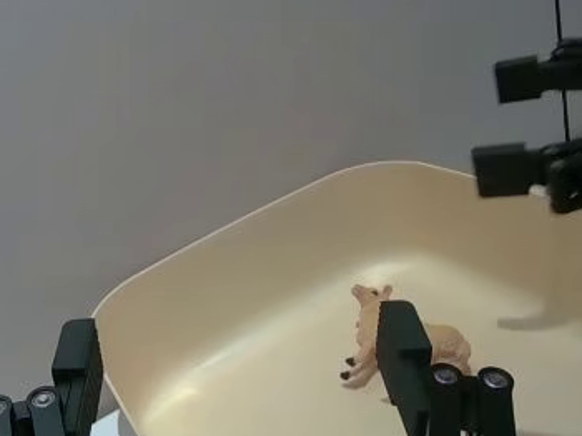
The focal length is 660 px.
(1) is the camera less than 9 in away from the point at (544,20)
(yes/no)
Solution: no
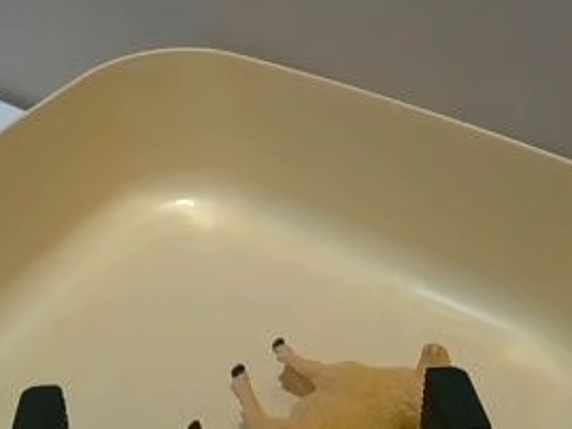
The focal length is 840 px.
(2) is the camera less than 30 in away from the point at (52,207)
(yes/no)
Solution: yes
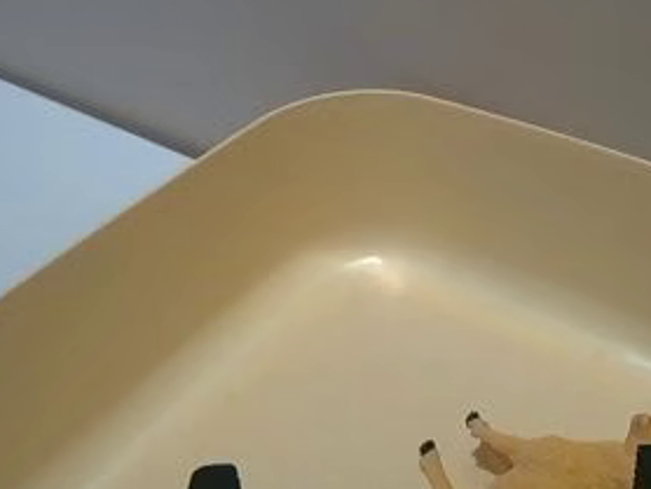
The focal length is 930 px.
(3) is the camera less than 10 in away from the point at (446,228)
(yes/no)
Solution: no
